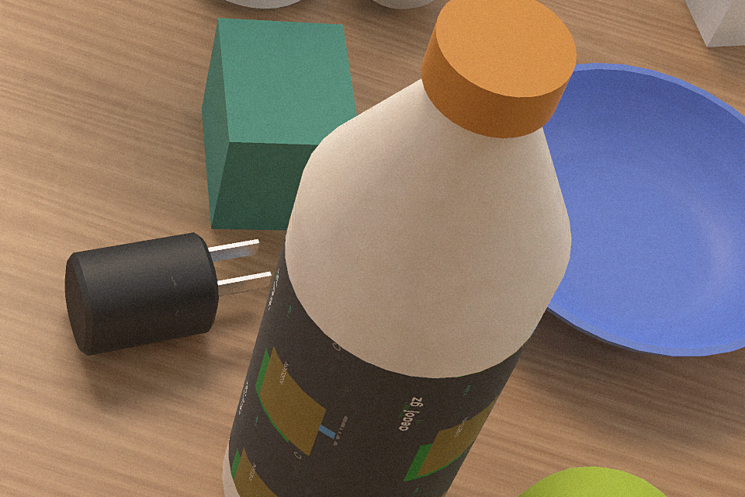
Measured in 3D, the distance from the block at [269, 115] to the spot at pixel [229, 195] is 3.2 cm.
The bowl at [650, 212] sits 56.1 cm from the camera.
In the real scene, the charger at [150, 290] and the bowl at [650, 212] are separated by 19.5 cm, point to point.
The photo places the charger at [150, 290] at a depth of 46.5 cm.
